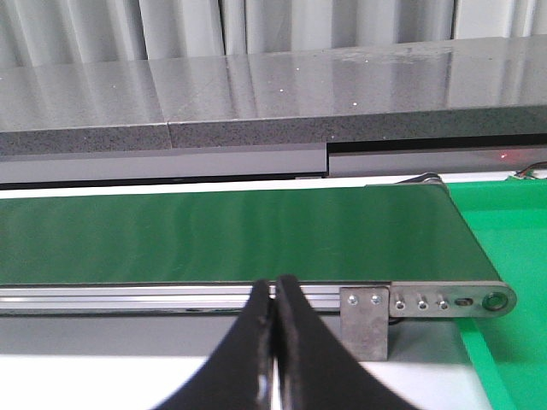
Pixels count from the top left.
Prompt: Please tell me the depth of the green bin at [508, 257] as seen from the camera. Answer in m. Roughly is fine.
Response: 0.41 metres.

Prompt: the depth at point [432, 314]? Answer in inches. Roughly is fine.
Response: Looks like 11 inches.

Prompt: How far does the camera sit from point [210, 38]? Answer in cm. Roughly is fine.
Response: Looks like 109 centimetres.

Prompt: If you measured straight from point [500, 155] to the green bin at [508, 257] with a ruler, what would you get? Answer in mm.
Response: 212 millimetres or so.

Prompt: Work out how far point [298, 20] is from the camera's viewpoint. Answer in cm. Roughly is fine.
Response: I'd say 103 centimetres.

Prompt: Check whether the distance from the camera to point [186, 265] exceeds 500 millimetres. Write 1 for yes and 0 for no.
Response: 0

